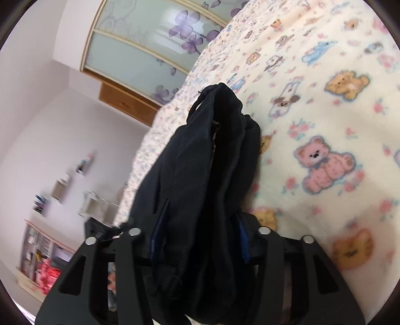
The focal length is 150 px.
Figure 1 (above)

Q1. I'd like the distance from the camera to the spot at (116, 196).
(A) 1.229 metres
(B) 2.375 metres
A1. (B)

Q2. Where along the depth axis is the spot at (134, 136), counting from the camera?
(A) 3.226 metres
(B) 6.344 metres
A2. (A)

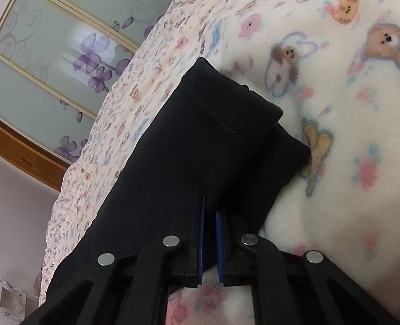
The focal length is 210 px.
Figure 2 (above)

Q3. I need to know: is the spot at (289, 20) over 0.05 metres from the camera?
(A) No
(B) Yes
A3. (B)

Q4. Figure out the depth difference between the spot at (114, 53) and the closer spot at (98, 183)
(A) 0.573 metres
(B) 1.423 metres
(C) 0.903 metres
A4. (B)

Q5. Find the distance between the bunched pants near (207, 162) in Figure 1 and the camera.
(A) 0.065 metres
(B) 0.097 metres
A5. (B)

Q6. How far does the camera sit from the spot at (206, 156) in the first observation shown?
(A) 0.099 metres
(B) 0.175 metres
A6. (A)

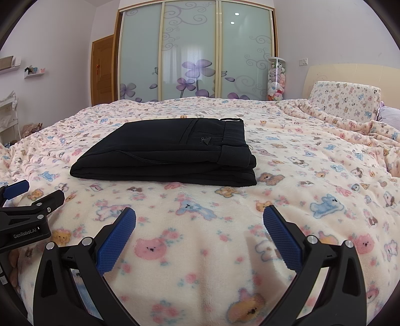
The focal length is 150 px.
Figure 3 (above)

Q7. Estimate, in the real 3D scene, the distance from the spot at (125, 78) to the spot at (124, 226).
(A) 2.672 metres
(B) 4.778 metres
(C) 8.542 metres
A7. (A)

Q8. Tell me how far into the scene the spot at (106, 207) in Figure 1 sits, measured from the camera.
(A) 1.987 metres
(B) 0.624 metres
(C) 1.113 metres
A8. (A)

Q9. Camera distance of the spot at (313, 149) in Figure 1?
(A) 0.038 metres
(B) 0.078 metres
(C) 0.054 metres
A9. (B)

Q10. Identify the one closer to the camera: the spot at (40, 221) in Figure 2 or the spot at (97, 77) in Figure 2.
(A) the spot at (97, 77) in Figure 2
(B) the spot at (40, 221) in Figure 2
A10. (A)

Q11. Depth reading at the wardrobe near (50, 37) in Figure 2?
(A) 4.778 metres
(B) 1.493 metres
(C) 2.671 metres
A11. (B)

